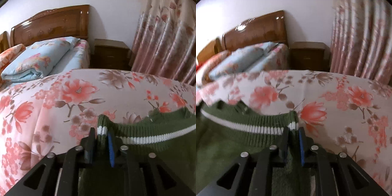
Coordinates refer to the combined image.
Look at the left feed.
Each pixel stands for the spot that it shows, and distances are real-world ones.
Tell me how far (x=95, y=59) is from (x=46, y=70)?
2.776 ft

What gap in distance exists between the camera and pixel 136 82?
23.1 cm

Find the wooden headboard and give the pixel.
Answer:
[49,25]

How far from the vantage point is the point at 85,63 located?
86.1 centimetres

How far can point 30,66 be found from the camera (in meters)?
0.437

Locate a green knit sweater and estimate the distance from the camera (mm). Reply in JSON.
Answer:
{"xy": [170, 150], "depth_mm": 102}

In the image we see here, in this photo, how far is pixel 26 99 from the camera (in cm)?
16.8

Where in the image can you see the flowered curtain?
[178, 45]

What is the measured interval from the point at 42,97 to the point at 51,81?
5.1cm

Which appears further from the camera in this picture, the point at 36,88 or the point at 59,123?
the point at 36,88

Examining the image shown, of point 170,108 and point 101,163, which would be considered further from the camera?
point 170,108

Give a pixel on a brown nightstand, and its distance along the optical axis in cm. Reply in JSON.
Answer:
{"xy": [110, 52], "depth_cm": 115.3}

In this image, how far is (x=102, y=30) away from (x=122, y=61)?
0.611 m

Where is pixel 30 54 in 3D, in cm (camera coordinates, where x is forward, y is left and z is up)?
(55.5, 55.4, 37.4)

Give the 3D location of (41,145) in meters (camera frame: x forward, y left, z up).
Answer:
(0.116, 0.093, -0.074)

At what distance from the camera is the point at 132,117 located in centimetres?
16.4

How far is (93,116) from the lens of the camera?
6.34 inches

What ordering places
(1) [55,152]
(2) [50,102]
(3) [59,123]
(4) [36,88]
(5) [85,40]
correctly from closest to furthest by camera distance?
1. (1) [55,152]
2. (3) [59,123]
3. (2) [50,102]
4. (4) [36,88]
5. (5) [85,40]

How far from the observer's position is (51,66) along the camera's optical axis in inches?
22.77

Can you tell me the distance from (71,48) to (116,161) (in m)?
1.069

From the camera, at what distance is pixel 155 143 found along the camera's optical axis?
114 mm

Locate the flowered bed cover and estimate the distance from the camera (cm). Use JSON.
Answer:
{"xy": [80, 93], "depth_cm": 19.3}
